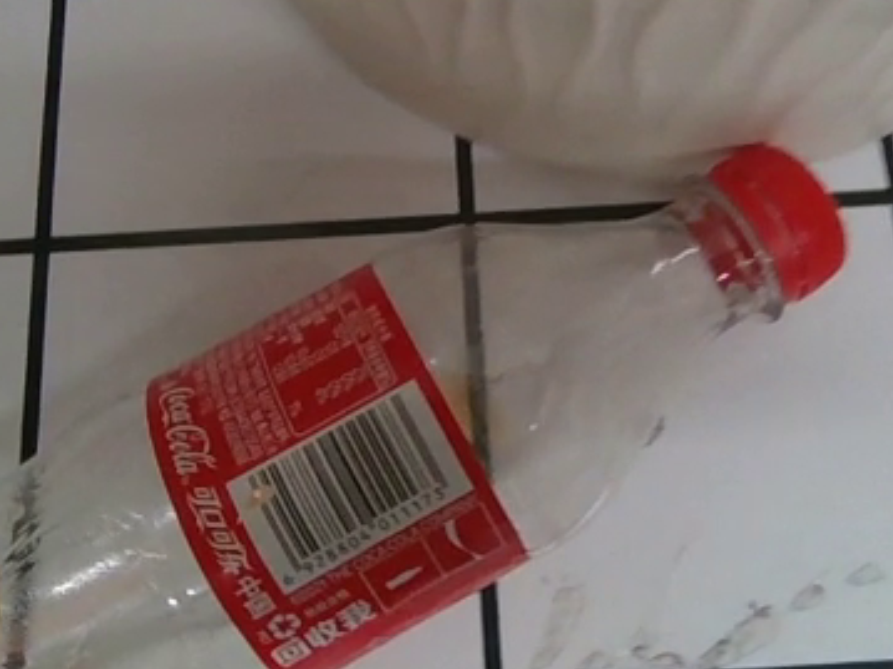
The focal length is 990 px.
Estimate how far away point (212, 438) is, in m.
0.157
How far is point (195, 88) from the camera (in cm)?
23.8
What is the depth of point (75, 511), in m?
0.211
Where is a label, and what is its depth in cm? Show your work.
Location: (342, 513)
Opposite edges: (242, 337), (404, 629)
Size in the image = √((404 − 242)² + (629 − 337)²) = 334 px
Real size ≈ 5.6 cm
Depth = focal length × real size / size in the image = 990 × 5.6 / 334 = 16.6 cm
